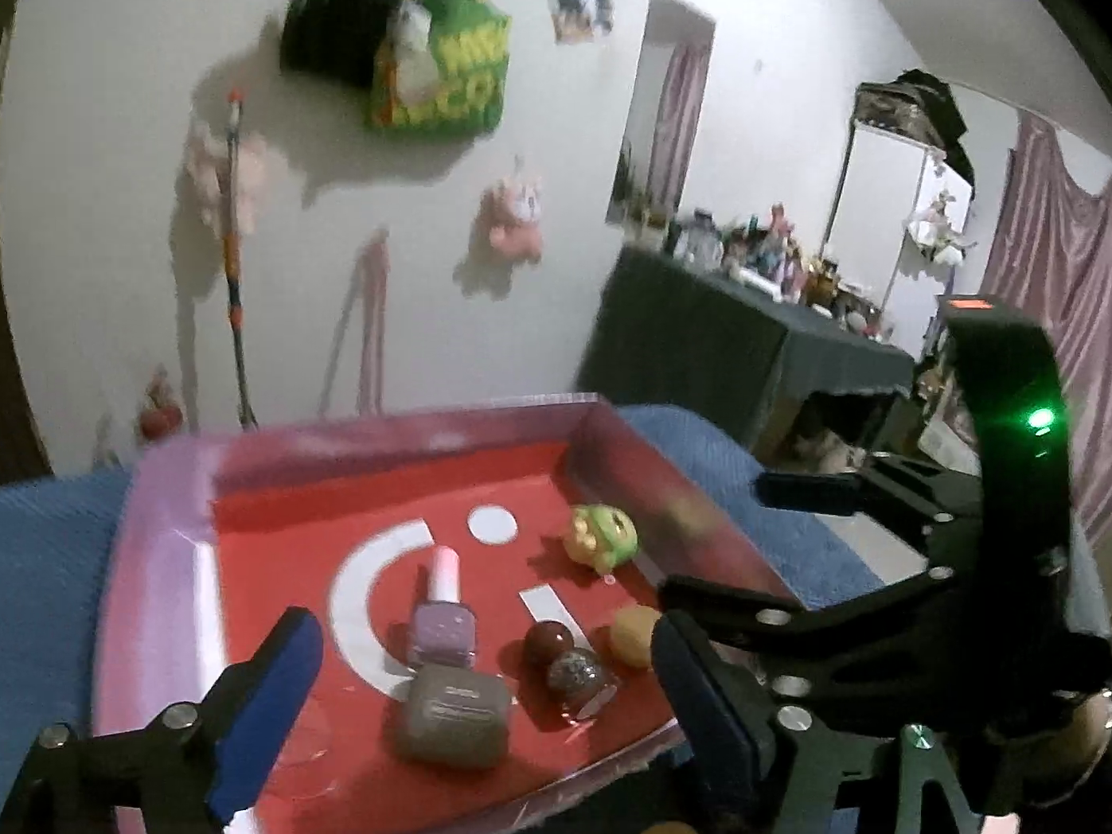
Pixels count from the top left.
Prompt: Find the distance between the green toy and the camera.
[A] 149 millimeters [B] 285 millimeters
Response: [B] 285 millimeters

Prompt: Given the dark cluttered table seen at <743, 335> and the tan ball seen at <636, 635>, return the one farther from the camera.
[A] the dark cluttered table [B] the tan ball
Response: [A] the dark cluttered table

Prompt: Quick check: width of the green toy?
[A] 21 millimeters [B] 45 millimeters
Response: [B] 45 millimeters

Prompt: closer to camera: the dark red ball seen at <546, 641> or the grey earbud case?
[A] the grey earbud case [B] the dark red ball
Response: [A] the grey earbud case

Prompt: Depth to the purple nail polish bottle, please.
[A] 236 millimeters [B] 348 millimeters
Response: [A] 236 millimeters

